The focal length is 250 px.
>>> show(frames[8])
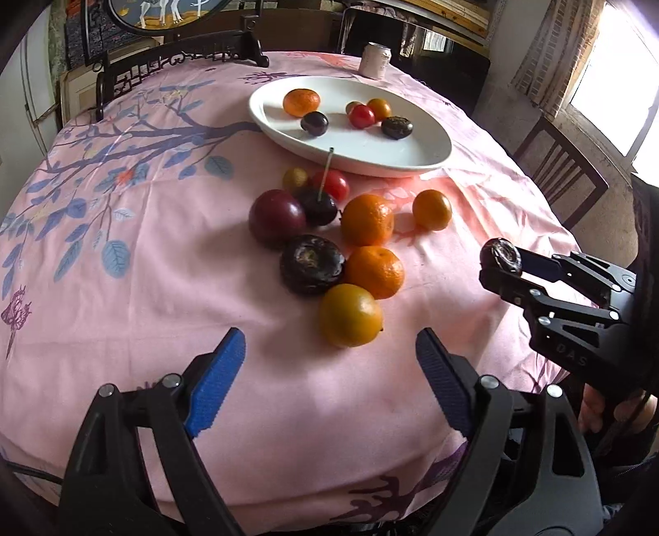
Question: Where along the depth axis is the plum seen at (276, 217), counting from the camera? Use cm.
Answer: Approximately 15.7 cm

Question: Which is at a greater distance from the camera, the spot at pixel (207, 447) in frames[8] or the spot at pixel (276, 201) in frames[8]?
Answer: The spot at pixel (276, 201) in frames[8]

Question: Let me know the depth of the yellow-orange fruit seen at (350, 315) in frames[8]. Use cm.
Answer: Approximately 12.8 cm

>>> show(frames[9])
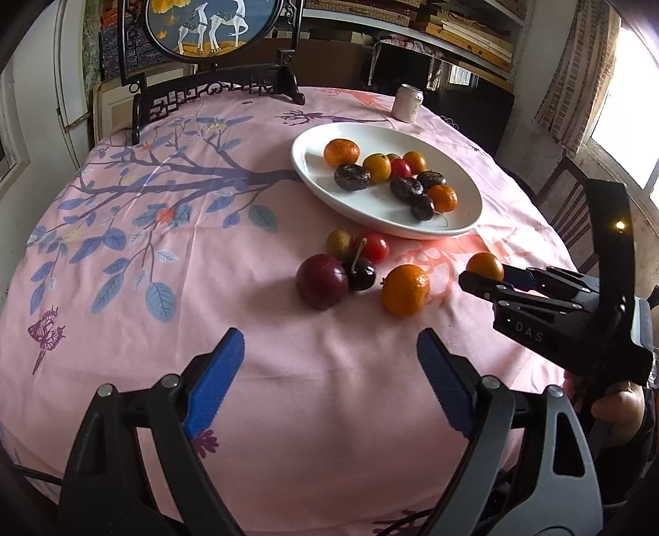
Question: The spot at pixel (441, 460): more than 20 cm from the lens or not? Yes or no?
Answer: No

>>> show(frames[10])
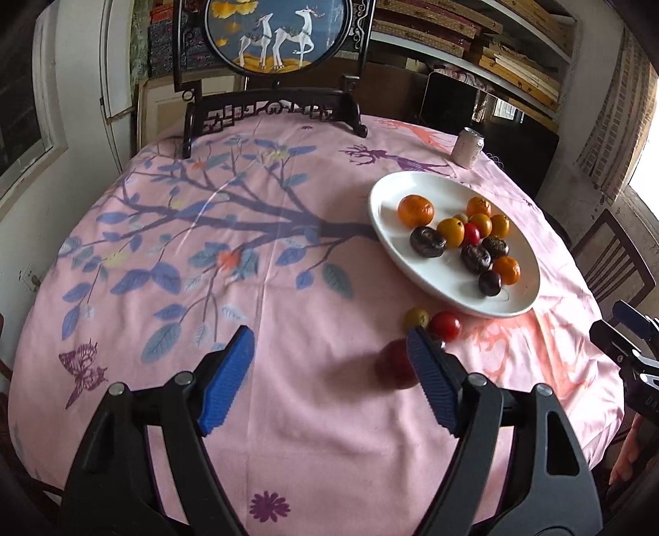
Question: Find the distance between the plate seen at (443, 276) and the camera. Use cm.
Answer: Approximately 25.8 cm

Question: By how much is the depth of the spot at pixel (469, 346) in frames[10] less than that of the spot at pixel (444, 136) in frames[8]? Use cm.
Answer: 6.9 cm

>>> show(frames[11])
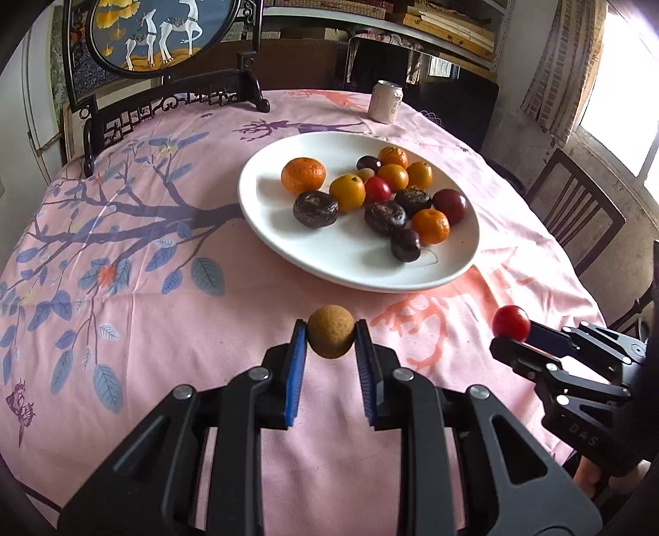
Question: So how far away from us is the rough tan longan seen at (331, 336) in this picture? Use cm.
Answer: Approximately 11.1 cm

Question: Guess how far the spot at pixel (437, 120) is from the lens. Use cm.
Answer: Approximately 113.7 cm

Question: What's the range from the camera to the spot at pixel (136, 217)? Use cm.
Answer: Approximately 22.0 cm

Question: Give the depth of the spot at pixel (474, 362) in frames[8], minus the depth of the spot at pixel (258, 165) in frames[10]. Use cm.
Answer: -22.1 cm

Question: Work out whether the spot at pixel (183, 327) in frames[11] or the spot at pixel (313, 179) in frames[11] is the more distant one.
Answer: The spot at pixel (313, 179) in frames[11]

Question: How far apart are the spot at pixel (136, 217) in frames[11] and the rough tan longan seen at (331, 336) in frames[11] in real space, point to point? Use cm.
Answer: Approximately 25.6 cm

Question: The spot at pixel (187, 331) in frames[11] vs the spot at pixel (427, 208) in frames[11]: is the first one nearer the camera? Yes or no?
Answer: Yes

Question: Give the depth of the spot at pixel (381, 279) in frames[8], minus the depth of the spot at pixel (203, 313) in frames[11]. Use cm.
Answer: -2.3 cm

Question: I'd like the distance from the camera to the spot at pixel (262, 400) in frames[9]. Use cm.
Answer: Approximately 14.2 cm

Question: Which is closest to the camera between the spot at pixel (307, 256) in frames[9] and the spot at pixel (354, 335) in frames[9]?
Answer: The spot at pixel (354, 335) in frames[9]

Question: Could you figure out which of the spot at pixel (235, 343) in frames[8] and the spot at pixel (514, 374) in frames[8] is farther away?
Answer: The spot at pixel (514, 374) in frames[8]

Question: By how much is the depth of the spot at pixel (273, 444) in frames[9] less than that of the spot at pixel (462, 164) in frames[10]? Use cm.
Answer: 38.1 cm

